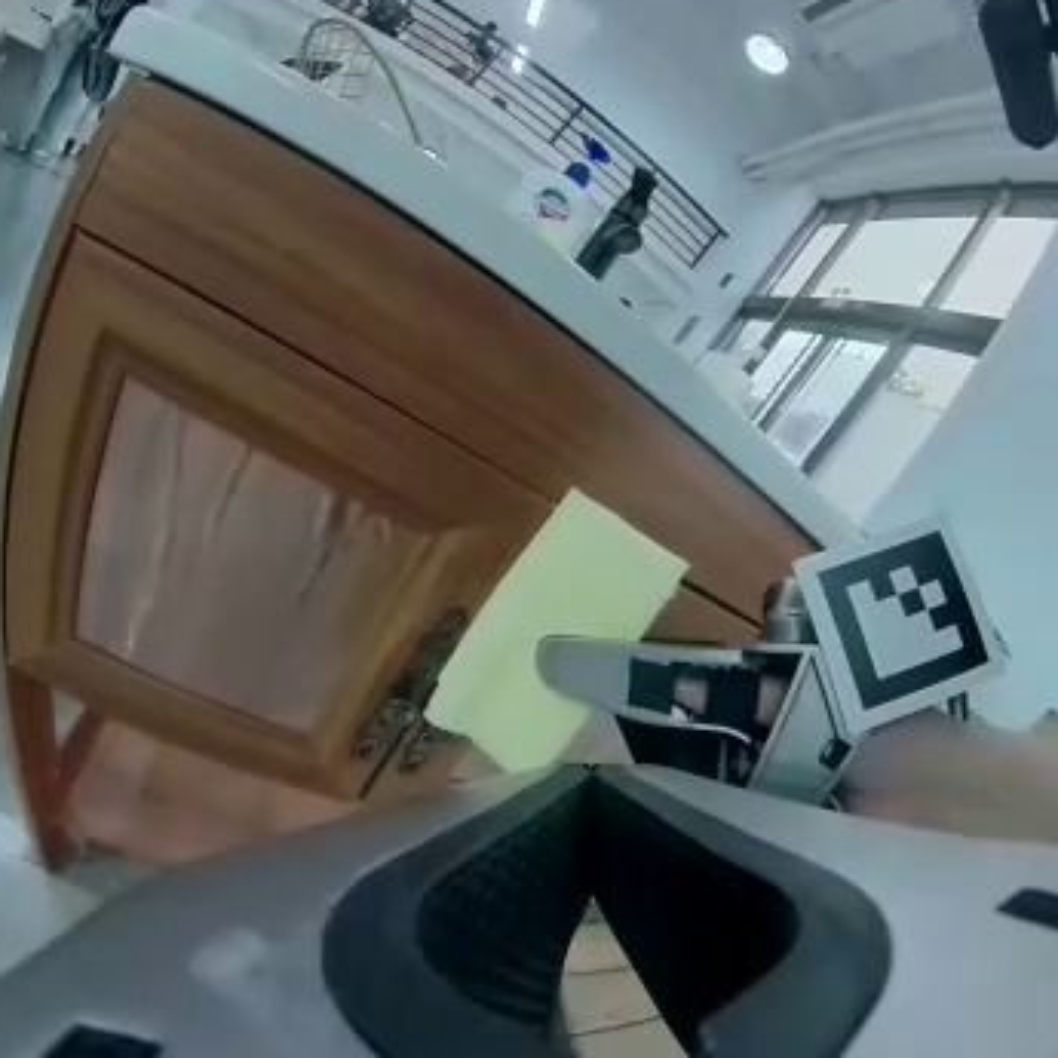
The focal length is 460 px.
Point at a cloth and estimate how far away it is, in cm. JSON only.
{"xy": [559, 614], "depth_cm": 22.7}
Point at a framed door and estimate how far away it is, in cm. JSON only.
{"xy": [249, 556], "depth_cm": 21.6}
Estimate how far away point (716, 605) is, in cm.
30.4
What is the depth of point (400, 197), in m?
0.154
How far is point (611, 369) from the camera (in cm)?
21.3
